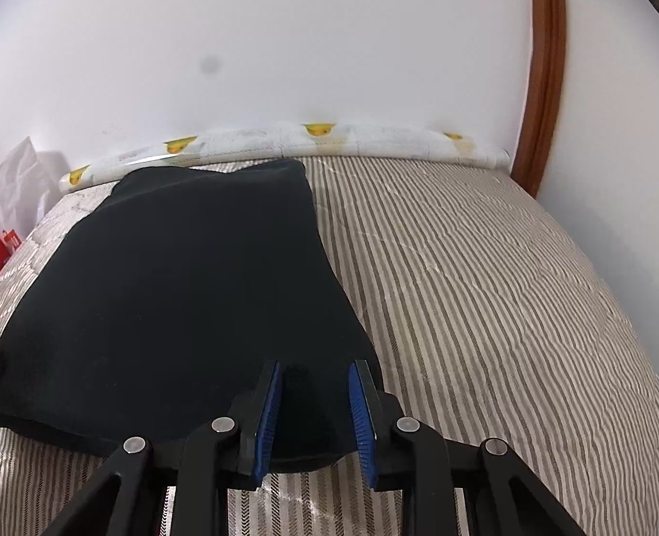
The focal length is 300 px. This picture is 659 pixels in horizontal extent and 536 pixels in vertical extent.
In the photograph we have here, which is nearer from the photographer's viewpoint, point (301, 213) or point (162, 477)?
point (162, 477)

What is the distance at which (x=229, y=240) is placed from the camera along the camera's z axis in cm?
18.2

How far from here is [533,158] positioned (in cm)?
51.4

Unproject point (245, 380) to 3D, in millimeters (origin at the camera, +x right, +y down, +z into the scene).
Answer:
(-36, 49, 120)

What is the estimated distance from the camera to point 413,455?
0.063 meters

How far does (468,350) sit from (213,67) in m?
0.547

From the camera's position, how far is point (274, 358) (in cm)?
12.9

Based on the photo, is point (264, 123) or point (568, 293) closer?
point (568, 293)

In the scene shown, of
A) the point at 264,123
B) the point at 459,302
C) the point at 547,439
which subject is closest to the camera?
the point at 547,439

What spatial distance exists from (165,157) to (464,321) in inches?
19.64

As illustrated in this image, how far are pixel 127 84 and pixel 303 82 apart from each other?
0.332m

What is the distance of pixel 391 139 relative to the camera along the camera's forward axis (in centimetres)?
47.1

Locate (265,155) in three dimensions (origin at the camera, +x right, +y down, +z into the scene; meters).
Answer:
(-0.103, -0.185, 0.456)

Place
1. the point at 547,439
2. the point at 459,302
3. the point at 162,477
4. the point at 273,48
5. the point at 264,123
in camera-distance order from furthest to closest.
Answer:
the point at 264,123
the point at 273,48
the point at 459,302
the point at 547,439
the point at 162,477

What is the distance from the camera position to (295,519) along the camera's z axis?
10.9 centimetres

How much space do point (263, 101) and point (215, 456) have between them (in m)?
0.528

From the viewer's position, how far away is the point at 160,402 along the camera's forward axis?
10.8cm

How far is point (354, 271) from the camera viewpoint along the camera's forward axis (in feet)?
0.843

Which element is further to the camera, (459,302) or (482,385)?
(459,302)

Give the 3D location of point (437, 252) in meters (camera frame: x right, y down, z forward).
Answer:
(0.106, -0.016, 0.282)

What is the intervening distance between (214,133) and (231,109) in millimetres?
53

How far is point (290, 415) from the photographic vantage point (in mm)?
112

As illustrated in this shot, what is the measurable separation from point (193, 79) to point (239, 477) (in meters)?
0.564
